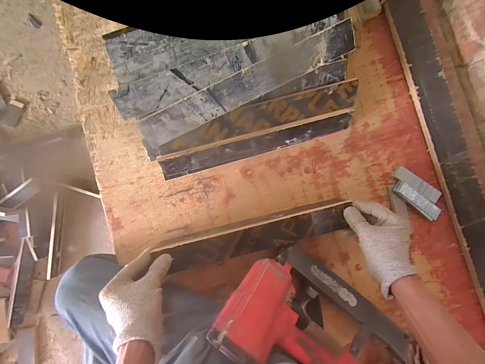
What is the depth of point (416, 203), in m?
0.451
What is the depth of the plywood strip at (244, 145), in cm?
43.1
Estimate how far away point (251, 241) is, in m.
0.404
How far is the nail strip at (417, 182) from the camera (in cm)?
46.4
